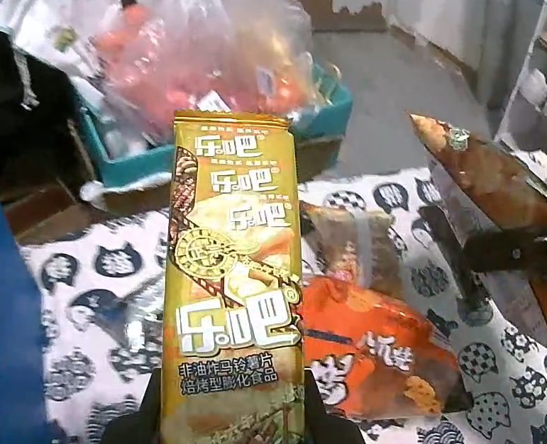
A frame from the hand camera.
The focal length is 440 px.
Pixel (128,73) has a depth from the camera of 39.4 centimeters.
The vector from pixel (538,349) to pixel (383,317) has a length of 19.9 centimeters.
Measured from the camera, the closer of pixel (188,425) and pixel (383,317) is pixel (188,425).
